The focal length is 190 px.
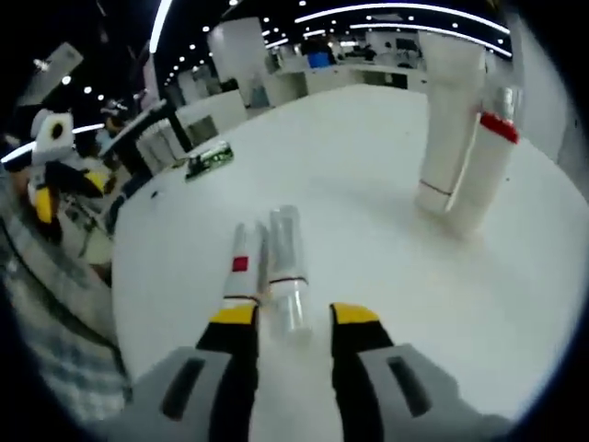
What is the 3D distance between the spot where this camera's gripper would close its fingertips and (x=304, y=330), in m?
0.03

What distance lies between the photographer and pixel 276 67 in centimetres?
285.8

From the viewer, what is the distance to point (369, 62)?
3.21 metres

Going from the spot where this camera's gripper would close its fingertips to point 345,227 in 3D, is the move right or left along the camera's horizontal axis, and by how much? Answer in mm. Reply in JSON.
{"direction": "right", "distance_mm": 40}

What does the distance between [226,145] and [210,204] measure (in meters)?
0.22

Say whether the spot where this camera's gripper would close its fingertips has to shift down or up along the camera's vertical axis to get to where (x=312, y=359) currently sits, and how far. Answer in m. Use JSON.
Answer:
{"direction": "down", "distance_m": 0.046}

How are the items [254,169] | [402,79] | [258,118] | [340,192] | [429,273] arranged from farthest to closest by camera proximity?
[402,79] > [258,118] > [254,169] > [340,192] > [429,273]

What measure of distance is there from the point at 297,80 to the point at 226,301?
3.95 metres

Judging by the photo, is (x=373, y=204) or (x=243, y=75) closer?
(x=373, y=204)

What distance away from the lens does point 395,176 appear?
22.9 cm

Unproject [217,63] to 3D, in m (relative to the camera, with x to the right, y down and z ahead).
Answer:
(-1.734, -3.517, 2.996)

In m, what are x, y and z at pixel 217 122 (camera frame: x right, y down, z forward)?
(-0.780, -0.977, 1.663)

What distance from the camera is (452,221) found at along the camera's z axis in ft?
0.53

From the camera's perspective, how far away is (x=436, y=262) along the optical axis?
138mm

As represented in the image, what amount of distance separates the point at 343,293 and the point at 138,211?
1.436 feet

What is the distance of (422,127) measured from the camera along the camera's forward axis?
326 millimetres

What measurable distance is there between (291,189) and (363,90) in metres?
0.70

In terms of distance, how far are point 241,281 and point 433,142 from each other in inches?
8.13

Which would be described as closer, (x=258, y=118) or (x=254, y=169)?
(x=254, y=169)

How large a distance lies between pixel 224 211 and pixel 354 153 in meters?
0.22

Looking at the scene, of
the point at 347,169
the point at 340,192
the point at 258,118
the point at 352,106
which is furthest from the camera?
the point at 258,118

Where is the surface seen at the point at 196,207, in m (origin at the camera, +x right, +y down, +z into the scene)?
(-0.153, -0.019, 0.273)

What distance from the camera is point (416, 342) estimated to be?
101 mm

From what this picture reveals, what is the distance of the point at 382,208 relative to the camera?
0.645 ft

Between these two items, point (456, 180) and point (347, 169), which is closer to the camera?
point (456, 180)

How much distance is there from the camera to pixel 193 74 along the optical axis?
3.44m

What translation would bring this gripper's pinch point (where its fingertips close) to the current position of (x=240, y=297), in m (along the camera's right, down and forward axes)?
(-0.051, 0.002, 0.002)
